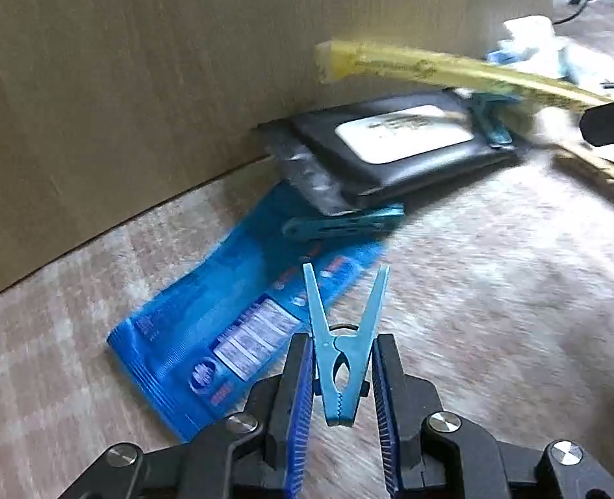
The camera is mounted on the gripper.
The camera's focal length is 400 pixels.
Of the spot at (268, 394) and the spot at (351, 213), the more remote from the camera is the spot at (351, 213).
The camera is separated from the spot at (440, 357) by 0.142 meters.
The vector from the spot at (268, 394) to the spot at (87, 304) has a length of 0.130 meters.
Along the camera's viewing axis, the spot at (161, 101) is 0.170 meters out.
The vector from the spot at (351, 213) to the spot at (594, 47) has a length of 0.362 meters.
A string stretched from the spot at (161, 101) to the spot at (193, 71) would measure 0.020 meters.
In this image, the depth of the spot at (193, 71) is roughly 0.168 meters.
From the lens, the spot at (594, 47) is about 0.298 meters away.
